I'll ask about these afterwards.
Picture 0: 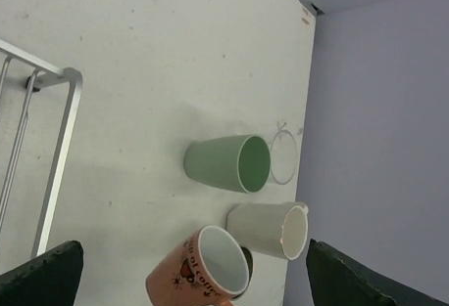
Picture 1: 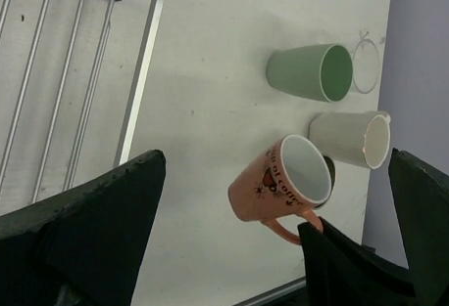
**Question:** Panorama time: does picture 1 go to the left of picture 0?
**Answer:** yes

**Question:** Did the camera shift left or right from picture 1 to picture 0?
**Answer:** right

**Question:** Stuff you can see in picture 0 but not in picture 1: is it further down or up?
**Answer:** up

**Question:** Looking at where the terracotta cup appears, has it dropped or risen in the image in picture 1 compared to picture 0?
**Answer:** risen

